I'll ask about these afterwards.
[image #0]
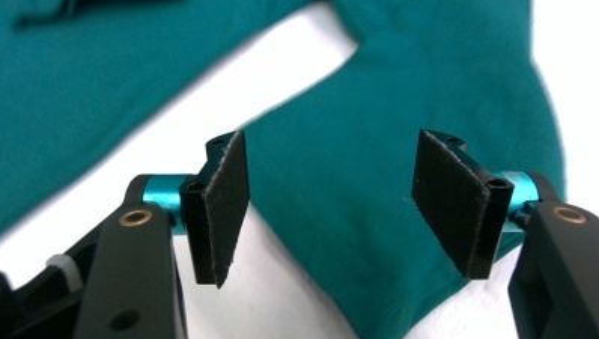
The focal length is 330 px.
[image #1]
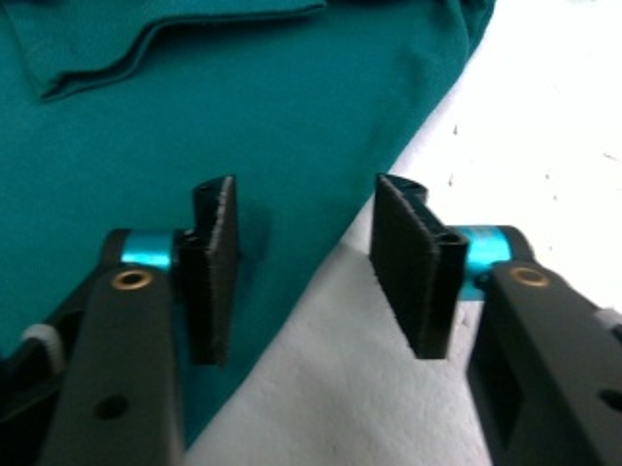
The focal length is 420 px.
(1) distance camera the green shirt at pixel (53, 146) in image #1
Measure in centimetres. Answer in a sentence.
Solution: It's roughly 11.7 cm from the lens.
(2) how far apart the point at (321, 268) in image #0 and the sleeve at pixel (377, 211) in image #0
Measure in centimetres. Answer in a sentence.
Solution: My estimate is 3.2 cm.
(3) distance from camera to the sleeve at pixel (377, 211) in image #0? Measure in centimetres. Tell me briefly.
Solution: 13.1 cm.
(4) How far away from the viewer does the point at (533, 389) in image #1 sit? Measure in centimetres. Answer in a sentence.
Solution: The point at (533, 389) in image #1 sits about 5.9 cm away.
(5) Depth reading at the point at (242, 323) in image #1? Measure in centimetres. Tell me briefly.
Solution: Approximately 10.1 cm.
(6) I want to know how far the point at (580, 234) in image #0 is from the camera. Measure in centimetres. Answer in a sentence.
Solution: It's about 6.2 cm away.
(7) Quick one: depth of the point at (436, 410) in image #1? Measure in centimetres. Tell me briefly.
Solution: Somewhere near 9.7 cm.
